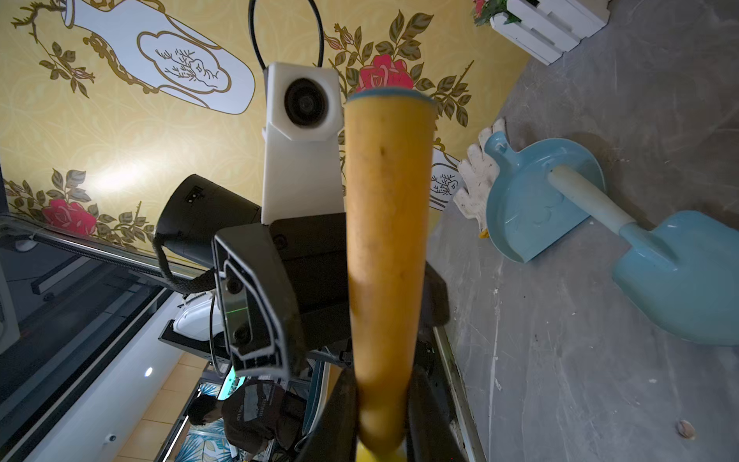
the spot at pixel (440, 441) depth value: 6.3 centimetres
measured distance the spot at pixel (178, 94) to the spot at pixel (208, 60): 8.9 centimetres
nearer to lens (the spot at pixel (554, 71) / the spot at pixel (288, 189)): the spot at pixel (288, 189)
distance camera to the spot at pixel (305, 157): 14.9 centimetres
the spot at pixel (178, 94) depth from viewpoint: 51.4 centimetres
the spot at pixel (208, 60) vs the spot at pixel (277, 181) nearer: the spot at pixel (277, 181)
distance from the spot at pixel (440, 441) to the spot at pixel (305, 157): 13.2 centimetres
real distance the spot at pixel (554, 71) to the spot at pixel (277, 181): 45.5 centimetres
